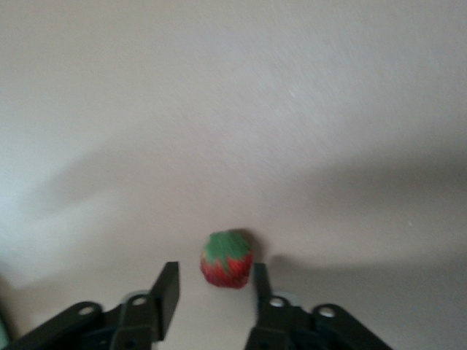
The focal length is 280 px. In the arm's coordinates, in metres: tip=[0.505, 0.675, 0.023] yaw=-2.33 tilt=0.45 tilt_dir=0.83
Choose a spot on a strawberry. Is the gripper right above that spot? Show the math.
Strawberry: at (226, 257)
Where the gripper would land: (216, 278)
Offset right in the image ≈ 0.005 m
Offset up in the image ≈ 0.013 m
Image right, in the arm's axes = (cos(yaw), sin(yaw)) = (cos(-2.33), sin(-2.33)) = (-0.688, -0.725)
Image up, in the arm's axes = (-sin(yaw), cos(yaw)) = (0.725, -0.688)
Move = offset right · image right + offset up · image up = 0.005 · (-0.688, -0.725) + 0.013 · (0.725, -0.688) = (0.006, -0.013) m
Target = tip + move = (0.505, 0.675) + (0.006, -0.013) = (0.511, 0.662) m
Distance to move = √(0.006² + (-0.013)²) = 0.014 m
Lined up (within 0.02 m)? 0.014 < 0.02, so yes
